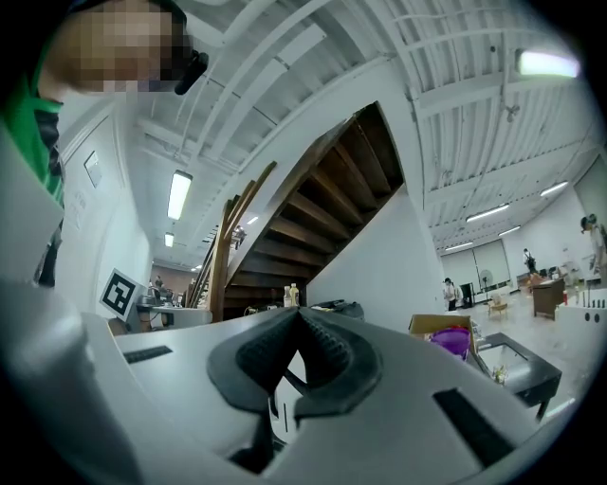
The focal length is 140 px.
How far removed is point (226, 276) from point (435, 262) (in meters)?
2.714

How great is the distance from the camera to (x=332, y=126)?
3.002 ft

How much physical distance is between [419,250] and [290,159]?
1.751 metres

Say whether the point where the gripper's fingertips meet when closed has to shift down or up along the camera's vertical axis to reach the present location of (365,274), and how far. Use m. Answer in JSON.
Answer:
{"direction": "down", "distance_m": 0.396}

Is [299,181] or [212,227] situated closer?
[299,181]

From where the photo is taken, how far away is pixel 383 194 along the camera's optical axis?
174.6 centimetres

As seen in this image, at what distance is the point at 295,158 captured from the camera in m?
1.212

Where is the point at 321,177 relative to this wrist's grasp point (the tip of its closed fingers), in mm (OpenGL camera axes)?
(174, 580, -1052)

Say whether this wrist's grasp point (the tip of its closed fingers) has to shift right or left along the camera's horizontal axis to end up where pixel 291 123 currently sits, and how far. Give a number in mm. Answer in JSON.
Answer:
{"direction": "left", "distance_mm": 73}

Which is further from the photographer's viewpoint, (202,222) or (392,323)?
(202,222)

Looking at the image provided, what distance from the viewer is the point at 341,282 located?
1.892m

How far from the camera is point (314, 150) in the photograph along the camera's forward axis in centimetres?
99.8

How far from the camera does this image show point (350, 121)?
0.849 m

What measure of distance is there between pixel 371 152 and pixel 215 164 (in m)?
1.490

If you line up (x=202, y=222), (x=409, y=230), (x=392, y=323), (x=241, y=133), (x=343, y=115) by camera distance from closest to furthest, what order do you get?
(x=343, y=115) < (x=241, y=133) < (x=392, y=323) < (x=409, y=230) < (x=202, y=222)

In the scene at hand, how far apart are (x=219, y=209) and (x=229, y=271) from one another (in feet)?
4.020

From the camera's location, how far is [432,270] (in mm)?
1285

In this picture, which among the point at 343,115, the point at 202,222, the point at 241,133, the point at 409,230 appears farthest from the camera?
the point at 202,222

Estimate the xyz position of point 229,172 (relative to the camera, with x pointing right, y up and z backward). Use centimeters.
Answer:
(-91.8, 83.5, -159.1)

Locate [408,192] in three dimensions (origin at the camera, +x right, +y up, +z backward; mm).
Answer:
(1416, 625, -1617)

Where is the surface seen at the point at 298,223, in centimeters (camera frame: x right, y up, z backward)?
(-4.3, 17.2, -150.1)

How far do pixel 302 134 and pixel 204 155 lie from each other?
903 mm

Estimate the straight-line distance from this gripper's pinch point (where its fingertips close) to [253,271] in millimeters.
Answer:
1506

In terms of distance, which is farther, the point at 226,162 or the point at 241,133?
the point at 226,162

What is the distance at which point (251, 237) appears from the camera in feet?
4.206

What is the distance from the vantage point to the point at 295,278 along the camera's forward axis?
7.151 feet

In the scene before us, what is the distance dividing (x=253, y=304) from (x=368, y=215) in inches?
81.04
